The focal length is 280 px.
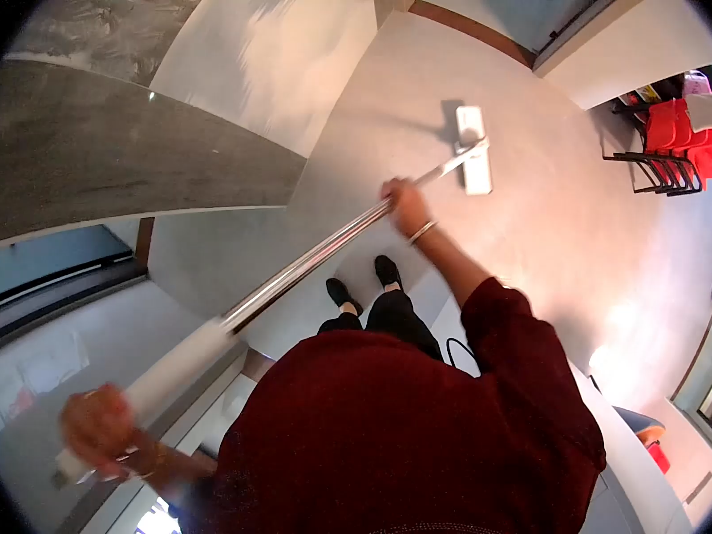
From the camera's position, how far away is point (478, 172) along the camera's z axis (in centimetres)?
106.6

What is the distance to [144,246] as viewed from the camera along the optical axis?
4.988ft

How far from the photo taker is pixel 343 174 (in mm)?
1335

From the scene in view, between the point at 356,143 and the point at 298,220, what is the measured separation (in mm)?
528

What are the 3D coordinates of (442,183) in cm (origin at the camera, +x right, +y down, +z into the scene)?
(38.2, -37.1, 113.6)

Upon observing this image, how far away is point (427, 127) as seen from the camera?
3.773 ft

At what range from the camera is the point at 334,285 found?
4.502ft

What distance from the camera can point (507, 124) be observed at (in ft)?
3.185

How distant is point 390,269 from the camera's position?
4.145 feet

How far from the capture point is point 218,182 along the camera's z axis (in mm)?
714

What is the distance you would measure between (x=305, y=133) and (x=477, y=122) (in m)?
0.746

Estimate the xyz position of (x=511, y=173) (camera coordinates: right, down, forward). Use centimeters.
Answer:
(70.5, -42.7, 105.5)

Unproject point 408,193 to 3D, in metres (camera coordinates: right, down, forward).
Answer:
(0.084, -0.118, 0.427)

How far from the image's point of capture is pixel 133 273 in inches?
61.48
